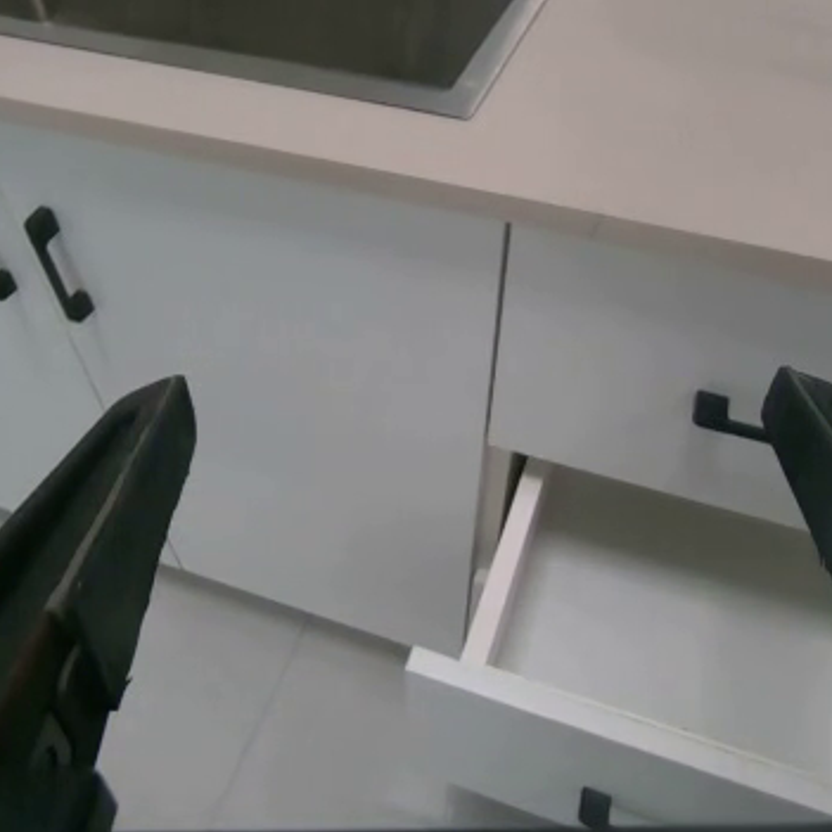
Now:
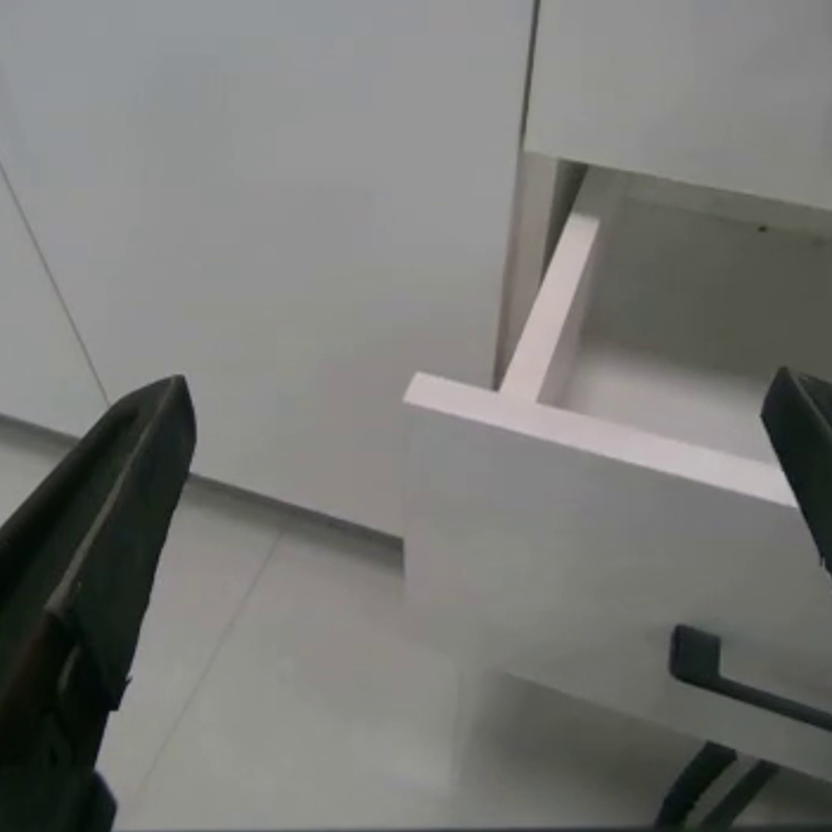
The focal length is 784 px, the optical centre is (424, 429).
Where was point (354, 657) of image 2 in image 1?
[364, 734]
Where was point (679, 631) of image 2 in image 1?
[585, 791]
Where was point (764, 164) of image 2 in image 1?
[645, 486]
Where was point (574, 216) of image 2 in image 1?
[525, 477]
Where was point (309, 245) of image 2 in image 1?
[337, 480]
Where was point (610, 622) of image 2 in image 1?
[542, 781]
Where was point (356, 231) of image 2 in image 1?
[372, 478]
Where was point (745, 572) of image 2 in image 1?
[618, 772]
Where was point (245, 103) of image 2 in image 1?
[295, 406]
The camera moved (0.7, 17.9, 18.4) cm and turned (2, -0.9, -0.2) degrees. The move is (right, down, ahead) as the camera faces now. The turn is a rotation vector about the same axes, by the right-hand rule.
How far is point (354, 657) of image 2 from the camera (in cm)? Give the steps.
In image 1: (364, 734)
Lens distortion: small
Without the rotation = (364, 734) rotated by (-2, 0.9, 0.2) degrees = (374, 765)
Disparity in y = 765 − 657 = 108 px
Pixels from centre = 765 − 429 = 336 px
Depth = (focal length × move down − pixels from centre × move ahead) / disparity = (784 × 17.9 − 336 × 18.4) / 108 = (14033.6 − 6182.4) / 108 = 7851.2 / 108 = 72.7 cm
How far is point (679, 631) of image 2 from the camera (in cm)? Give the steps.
In image 1: (585, 791)
Lens distortion: small
Without the rotation = (585, 791) rotated by (-2, 0.9, 0.2) degrees = (599, 827)
Disparity in y = 827 − 631 = 196 px
Pixels from centre = 827 − 429 = 398 px
Depth = (focal length × move down − pixels from centre × move ahead) / disparity = (784 × 17.9 − 398 × 18.4) / 196 = (14033.6 − 7323.2) / 196 = 6710.4 / 196 = 34.2 cm
